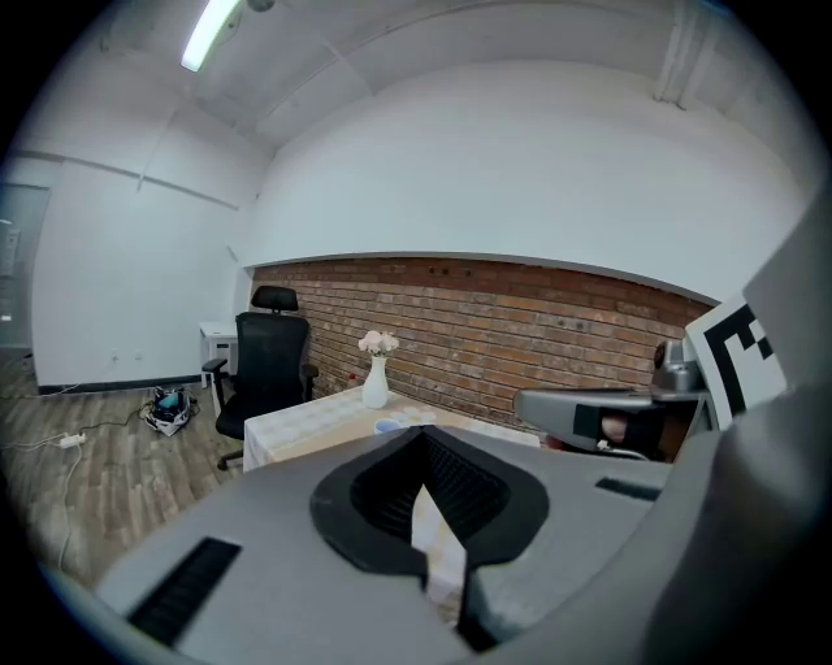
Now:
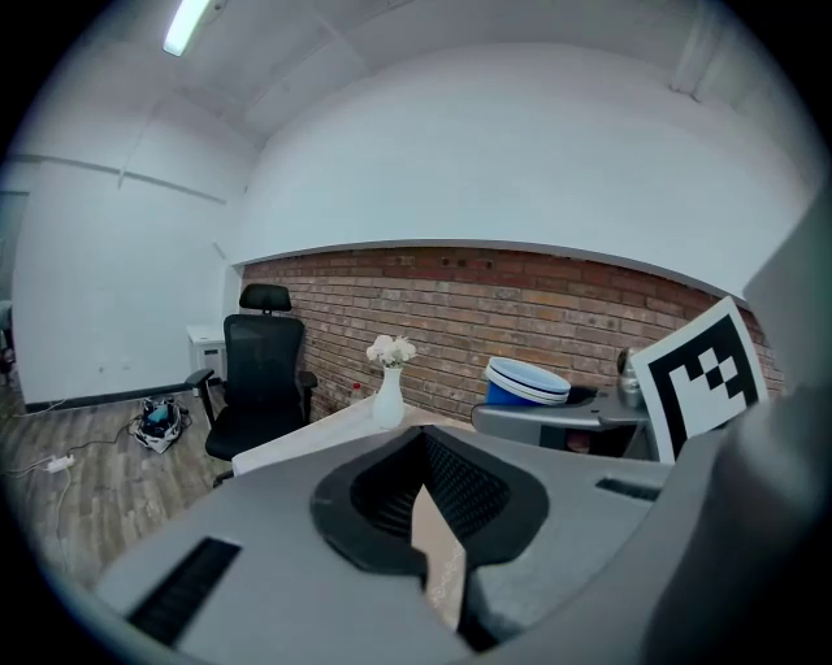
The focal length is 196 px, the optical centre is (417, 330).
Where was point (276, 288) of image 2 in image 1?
[284, 290]
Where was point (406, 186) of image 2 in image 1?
[399, 204]
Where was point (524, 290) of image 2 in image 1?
[498, 295]
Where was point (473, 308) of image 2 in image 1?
[455, 311]
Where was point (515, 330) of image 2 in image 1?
[490, 330]
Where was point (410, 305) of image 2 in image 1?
[400, 308]
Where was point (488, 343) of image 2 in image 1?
[466, 341]
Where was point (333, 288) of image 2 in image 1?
[335, 292]
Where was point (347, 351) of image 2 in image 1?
[346, 347]
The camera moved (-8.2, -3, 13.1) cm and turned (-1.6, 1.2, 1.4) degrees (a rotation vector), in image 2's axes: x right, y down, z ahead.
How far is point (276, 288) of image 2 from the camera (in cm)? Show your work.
In image 1: (284, 290)
Lens distortion: too large to triangulate
Estimated depth ≈ 116.0 cm
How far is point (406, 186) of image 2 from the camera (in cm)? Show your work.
In image 1: (399, 204)
Lens distortion: too large to triangulate
Estimated depth ≈ 77.9 cm
